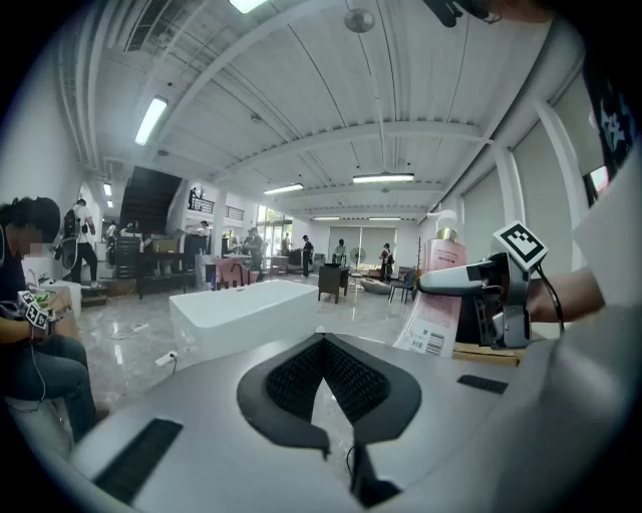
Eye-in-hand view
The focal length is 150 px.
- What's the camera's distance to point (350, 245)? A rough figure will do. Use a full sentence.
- Relative to the camera, point (350, 245) sits at a depth of 5.50 m.
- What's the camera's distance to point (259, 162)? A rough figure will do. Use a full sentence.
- Relative to the camera, point (259, 162) sits at a depth of 2.62 m.
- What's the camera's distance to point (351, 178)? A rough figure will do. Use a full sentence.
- Relative to the camera, point (351, 178) sits at a depth of 3.53 m.
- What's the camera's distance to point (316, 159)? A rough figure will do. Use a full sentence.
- Relative to the camera, point (316, 159) sits at a depth of 2.81 m.
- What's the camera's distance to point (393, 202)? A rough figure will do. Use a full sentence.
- Relative to the camera, point (393, 202) sits at a depth of 4.75 m.
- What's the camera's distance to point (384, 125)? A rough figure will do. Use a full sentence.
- Relative to the camera, point (384, 125) sits at a depth of 1.66 m.
